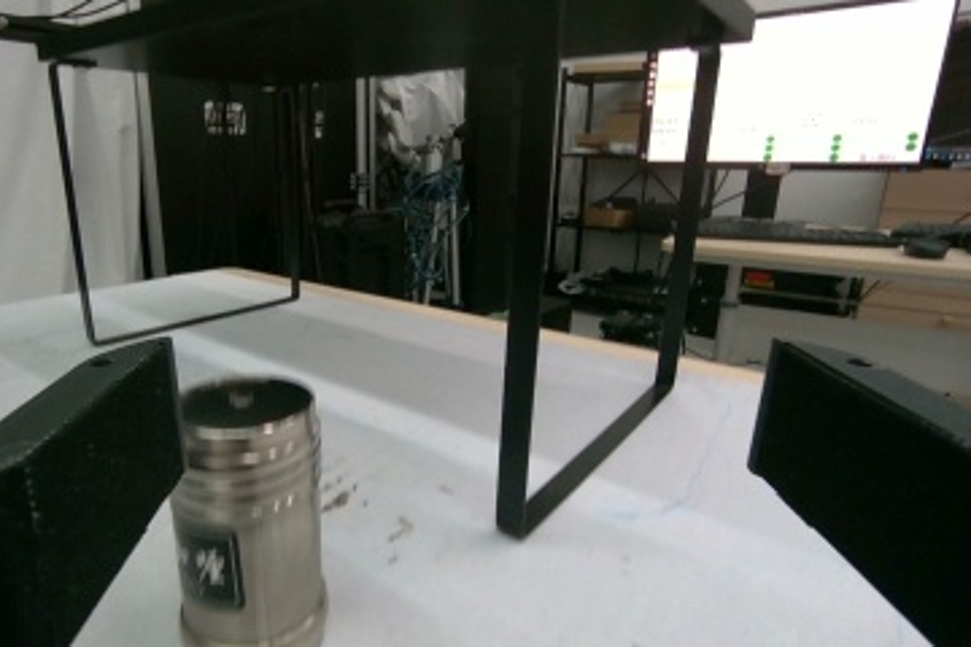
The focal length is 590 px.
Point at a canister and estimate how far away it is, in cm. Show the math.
Pixel: (249, 516)
Opposite edges: (174, 515), (319, 510)
Apparent size = sqrt((319 - 174)^2 + (515 - 510)^2) = 145 px
True size ≈ 3.7 cm
Depth = focal length * true size / apparent size = 590 * 3.7 / 145 = 15.1 cm
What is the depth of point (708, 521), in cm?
23.8
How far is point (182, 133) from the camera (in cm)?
200.4
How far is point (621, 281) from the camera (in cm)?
307.8
